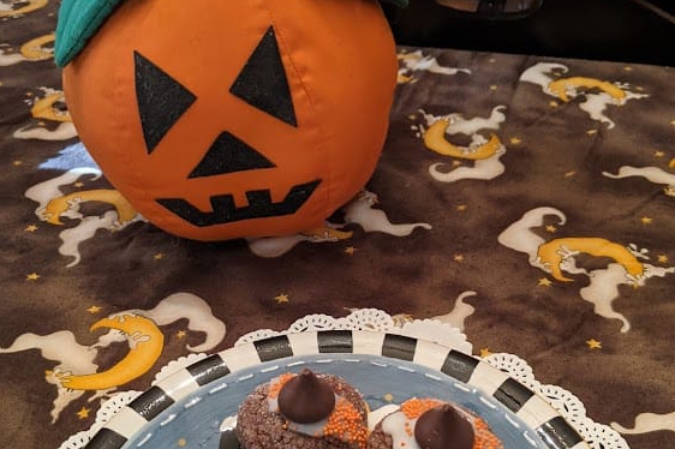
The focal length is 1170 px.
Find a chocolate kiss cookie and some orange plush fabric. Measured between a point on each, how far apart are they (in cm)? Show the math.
Chocolate kiss cookie: at (303, 426), depth ≈ 41.5 cm
Orange plush fabric: at (242, 129), depth ≈ 48.8 cm
Gap across the image ≈ 12.0 cm
Depth gap = 48.8 - 41.5 = 7.3 cm
Total distance = sqrt(gap across the image^2 + depth gap^2) = sqrt(12.0^2 + 7.3^2) = 14.0 cm
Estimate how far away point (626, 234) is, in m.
0.56
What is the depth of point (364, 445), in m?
0.42
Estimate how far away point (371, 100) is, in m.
0.51
